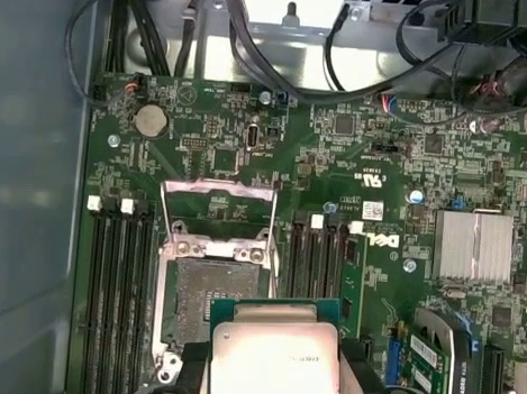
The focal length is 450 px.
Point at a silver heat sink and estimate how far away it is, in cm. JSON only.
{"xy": [475, 245], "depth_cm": 27.3}
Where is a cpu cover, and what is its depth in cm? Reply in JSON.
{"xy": [219, 189], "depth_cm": 28.4}
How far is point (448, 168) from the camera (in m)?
0.285
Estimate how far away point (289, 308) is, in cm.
15.6
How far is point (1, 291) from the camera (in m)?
0.202
